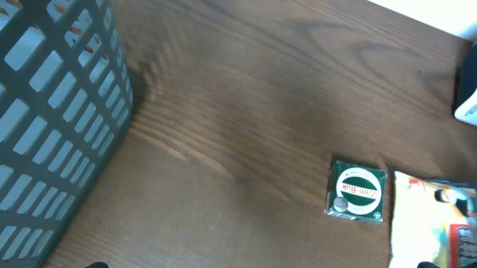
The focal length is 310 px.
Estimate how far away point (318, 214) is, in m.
0.38
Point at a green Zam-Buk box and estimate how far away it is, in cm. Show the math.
Pixel: (356, 181)
Opposite edges: (328, 188), (383, 195)
Size in the image = √((383 - 328)² + (195 - 188)²) = 55 px
Actual size ≈ 6.5 cm
Distance from the camera = focal length · actual size / size in the image = 310 · 6.5 / 55 = 36.6 cm
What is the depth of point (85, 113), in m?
0.25
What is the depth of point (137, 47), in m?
0.42
